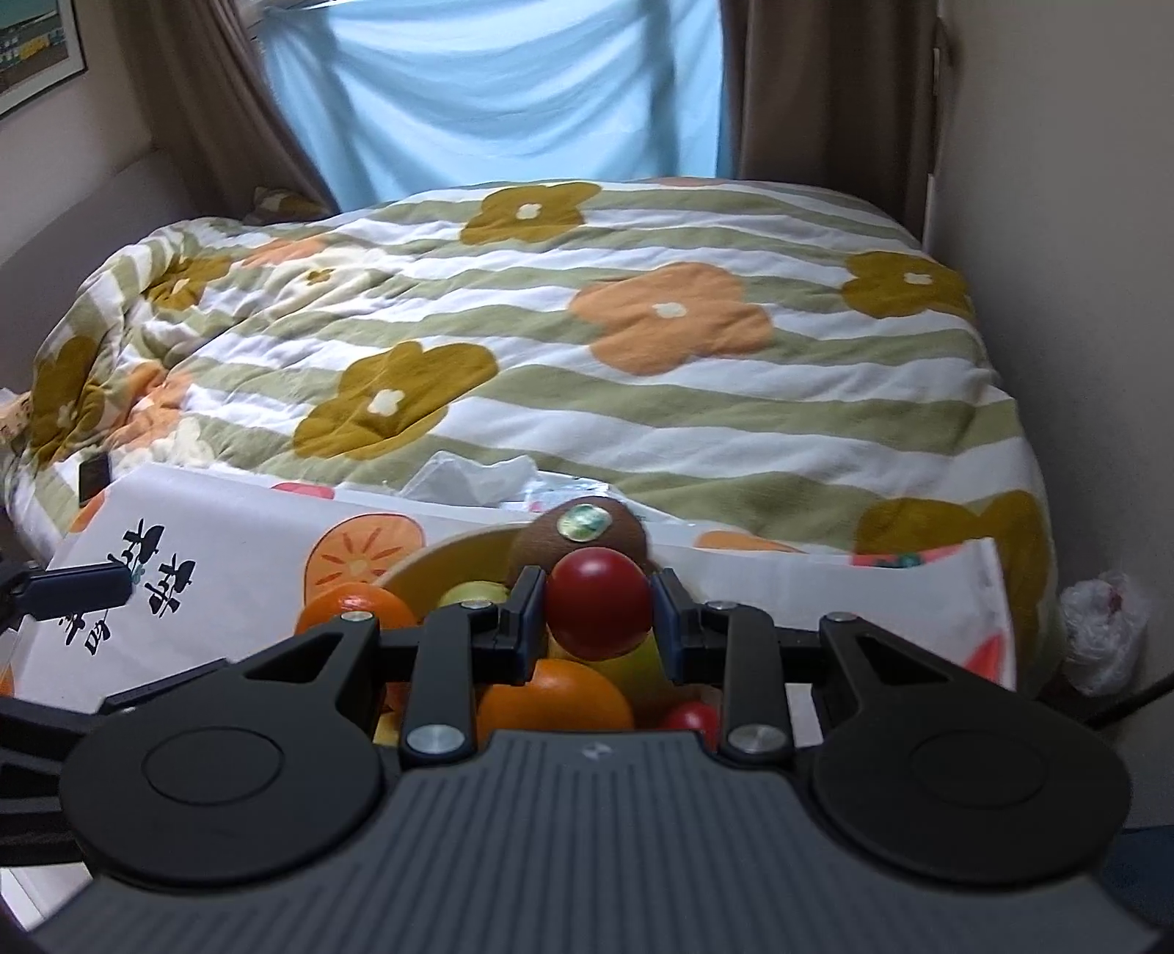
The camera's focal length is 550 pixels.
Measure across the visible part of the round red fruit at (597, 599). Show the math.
Actual span: about 2.9 cm
Opposite edges: (588, 548), (608, 658)
Span in the image = sqrt((608 - 588)^2 + (658 - 548)^2) = 112 px
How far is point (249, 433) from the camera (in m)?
0.71
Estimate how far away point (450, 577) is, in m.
0.27
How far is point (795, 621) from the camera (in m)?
0.26
